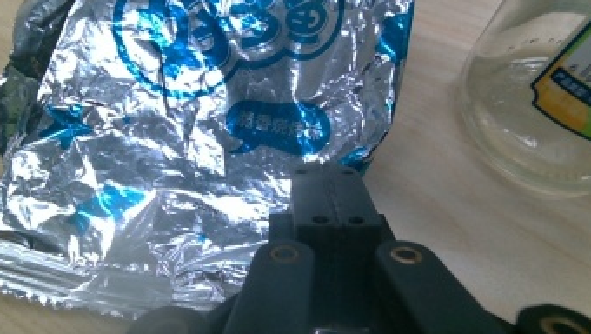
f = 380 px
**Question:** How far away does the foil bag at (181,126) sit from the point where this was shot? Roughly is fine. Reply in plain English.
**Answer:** That's 0.09 m.

